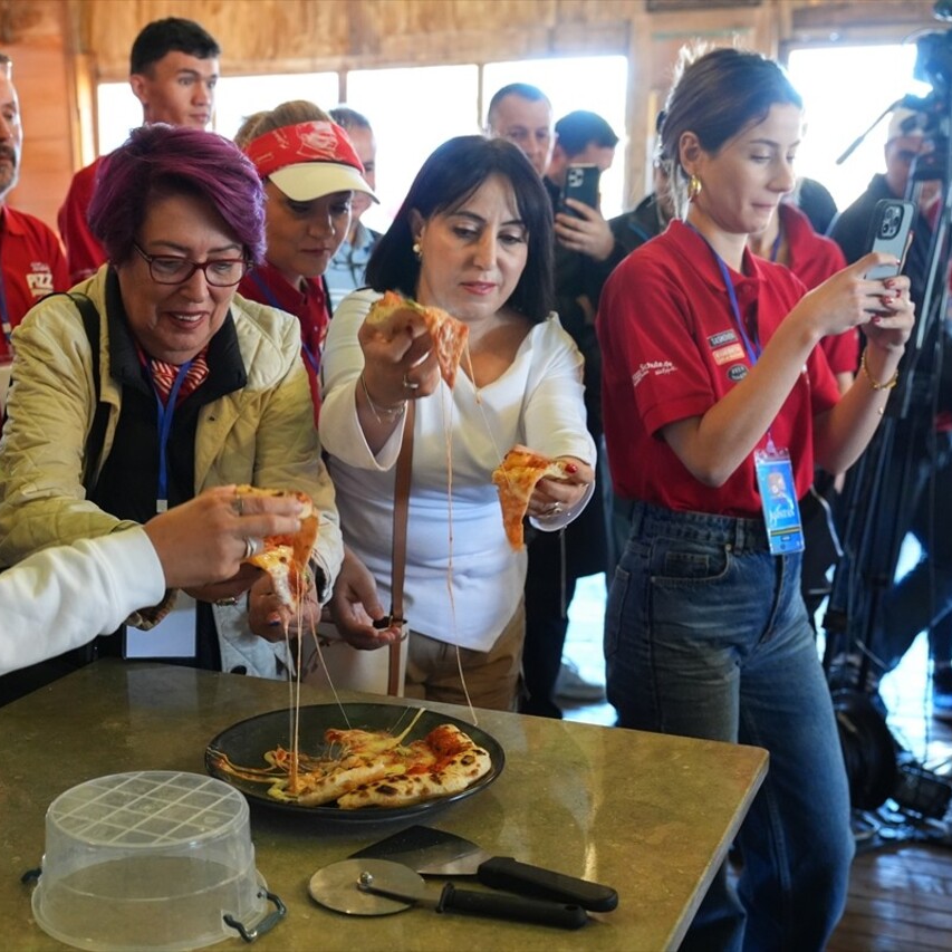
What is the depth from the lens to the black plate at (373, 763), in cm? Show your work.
Opposite edges: (206, 761), (505, 761)
Physical size across the line of sight ≈ 36.5 cm
Apparent size = 505 - 206 = 299 px
Focal length ≈ 1300 px
Distance = focal length × physical size / apparent size = 1300 × 36.5 / 299 = 158.7 cm
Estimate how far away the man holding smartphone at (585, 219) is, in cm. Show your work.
Opposite edges: (583, 111), (580, 254)
Physical size across the line of sight ≈ 32.7 cm
Apparent size = √((583 - 580)² + (254 - 111)²) = 143 px
Distance = focal length × physical size / apparent size = 1300 × 32.7 / 143 = 297.3 cm
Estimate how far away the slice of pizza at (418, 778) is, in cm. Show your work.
Opposite edges: (340, 809), (456, 726)
Physical size across the line of sight ≈ 15.5 cm
Apparent size = √((456 - 340)² + (809 - 726)²) = 143 px
Distance = focal length × physical size / apparent size = 1300 × 15.5 / 143 = 140.9 cm
